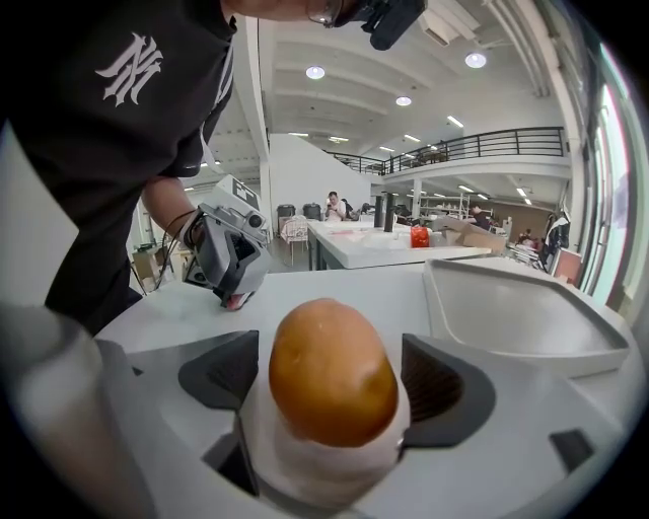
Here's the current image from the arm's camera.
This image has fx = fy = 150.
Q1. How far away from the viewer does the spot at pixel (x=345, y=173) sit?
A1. 490 centimeters

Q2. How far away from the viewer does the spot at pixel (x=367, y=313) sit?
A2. 22 centimeters

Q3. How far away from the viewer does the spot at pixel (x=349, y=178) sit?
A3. 500 centimeters

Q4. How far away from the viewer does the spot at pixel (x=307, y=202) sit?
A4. 461 centimeters

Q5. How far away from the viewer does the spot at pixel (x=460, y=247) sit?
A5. 46 centimeters

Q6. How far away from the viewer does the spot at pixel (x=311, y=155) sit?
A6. 431 centimeters

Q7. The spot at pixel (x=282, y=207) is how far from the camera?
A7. 415 centimeters

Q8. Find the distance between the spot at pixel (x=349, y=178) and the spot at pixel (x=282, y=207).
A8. 260 centimeters

